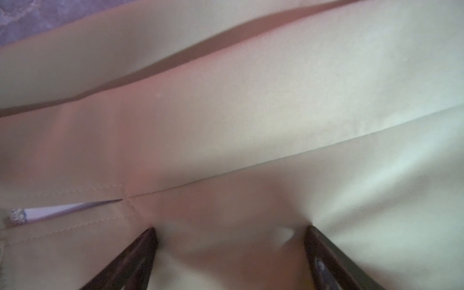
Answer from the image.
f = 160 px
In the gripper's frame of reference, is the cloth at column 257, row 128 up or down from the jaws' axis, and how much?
Up by 0.054 meters
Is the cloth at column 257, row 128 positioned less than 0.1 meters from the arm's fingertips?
Yes
